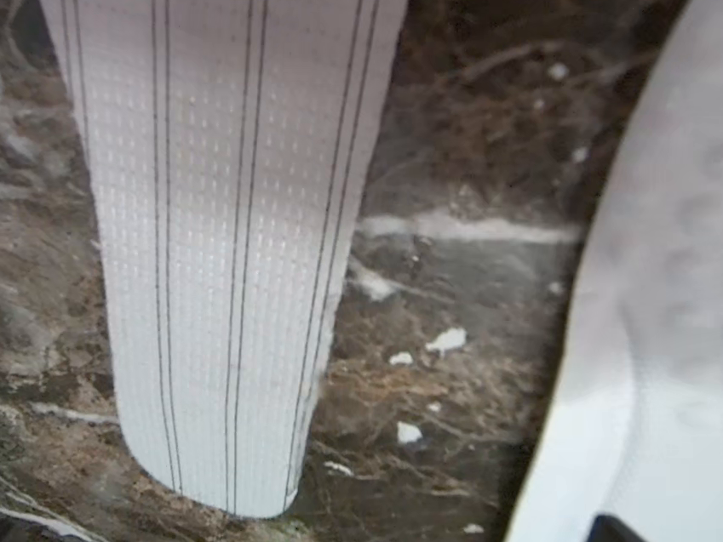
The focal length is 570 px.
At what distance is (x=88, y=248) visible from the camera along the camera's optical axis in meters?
0.128

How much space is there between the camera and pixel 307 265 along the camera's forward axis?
119 millimetres

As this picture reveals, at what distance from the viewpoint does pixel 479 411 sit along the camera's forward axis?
0.443 feet

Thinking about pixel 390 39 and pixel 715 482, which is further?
pixel 715 482

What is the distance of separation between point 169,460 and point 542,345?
4.47 inches

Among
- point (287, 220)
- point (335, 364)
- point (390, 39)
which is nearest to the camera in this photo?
point (390, 39)

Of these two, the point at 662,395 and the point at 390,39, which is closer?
the point at 390,39

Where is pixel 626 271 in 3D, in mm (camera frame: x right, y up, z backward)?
(46, 1, -107)

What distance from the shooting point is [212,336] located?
136 mm

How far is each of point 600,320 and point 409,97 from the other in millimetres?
54

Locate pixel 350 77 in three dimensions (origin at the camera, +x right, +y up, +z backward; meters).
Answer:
(-0.002, 0.031, -0.095)

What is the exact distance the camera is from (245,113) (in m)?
0.102

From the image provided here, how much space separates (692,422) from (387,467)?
0.069 m

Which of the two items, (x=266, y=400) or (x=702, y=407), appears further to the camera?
(x=266, y=400)

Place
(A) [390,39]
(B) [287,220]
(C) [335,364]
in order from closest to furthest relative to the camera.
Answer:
(A) [390,39]
(B) [287,220]
(C) [335,364]

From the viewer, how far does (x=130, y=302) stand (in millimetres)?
135

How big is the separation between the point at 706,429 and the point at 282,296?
0.089 metres

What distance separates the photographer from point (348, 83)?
0.313ft

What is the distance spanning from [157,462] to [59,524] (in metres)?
0.075

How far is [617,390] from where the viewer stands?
4.86 inches

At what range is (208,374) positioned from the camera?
14.4 centimetres

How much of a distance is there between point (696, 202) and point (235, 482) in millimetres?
135

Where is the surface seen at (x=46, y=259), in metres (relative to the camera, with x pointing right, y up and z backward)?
(-0.078, 0.003, -0.133)
